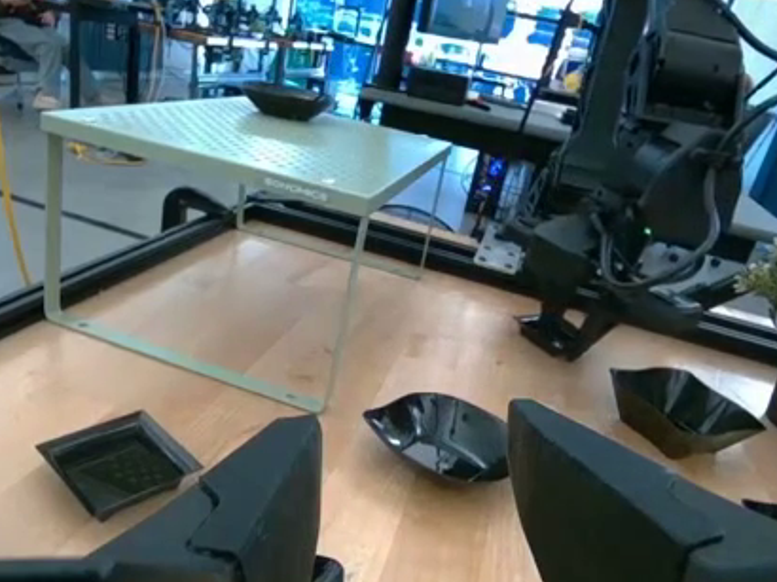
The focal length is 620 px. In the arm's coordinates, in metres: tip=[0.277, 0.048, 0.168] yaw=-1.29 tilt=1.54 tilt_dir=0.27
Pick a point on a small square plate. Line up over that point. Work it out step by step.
Small square plate: at (122, 461)
Where the gripper would land: below the image
Error right in the image ~ -0.104 m
Error up in the image ~ 0.179 m
Image right, in the arm's axes = (cos(yaw), sin(yaw)) = (cos(-1.29), sin(-1.29)) = (0.277, -0.961)
Image up, in the arm's axes = (-sin(yaw), cos(yaw)) = (0.961, 0.277)
Move = error right * image right + error up * image up = -0.104 * (0.277, -0.961) + 0.179 * (0.961, 0.277) = (0.143, 0.150) m
Target = tip + move = (0.277, 0.048) + (0.143, 0.150) = (0.420, 0.198) m
Distance to move = sqrt(0.143**2 + 0.150**2) = 0.207 m
Lined up before the move (within 0.02 m)? 0.207 >= 0.02, so no
